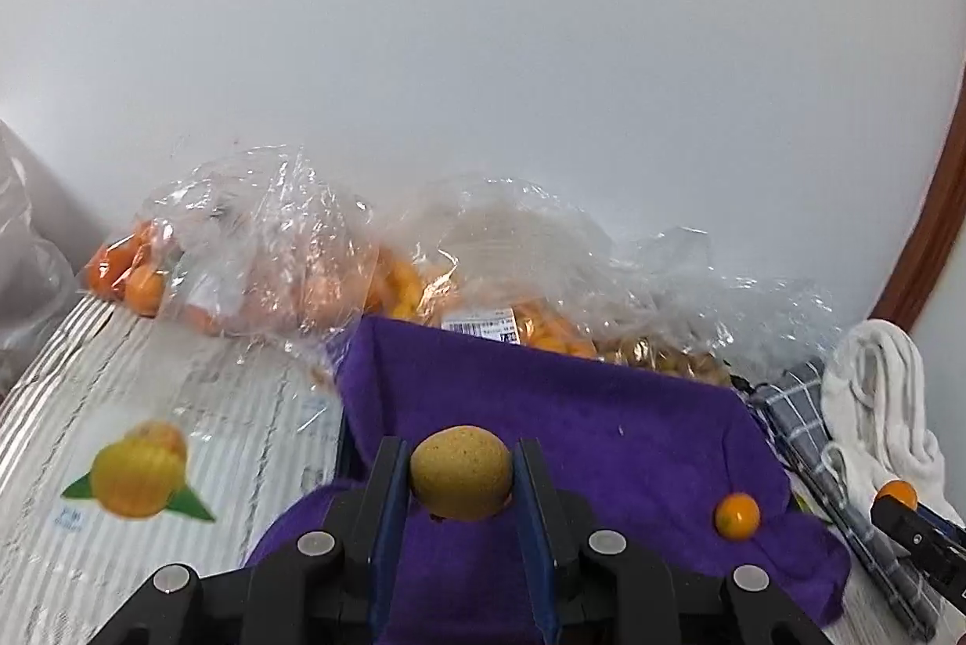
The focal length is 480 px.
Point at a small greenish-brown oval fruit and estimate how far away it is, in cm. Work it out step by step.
Position in the image: (459, 469)
Edges: (461, 425), (461, 519)
Apparent size = 519 − 425 = 94 px
Actual size ≈ 2.3 cm
Distance from the camera = focal length × actual size / apparent size = 480 × 2.3 / 94 = 11.7 cm
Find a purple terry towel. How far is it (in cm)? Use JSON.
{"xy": [655, 448], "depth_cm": 34.2}
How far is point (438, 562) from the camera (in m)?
0.222
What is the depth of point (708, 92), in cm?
37.1
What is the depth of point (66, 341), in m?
0.254
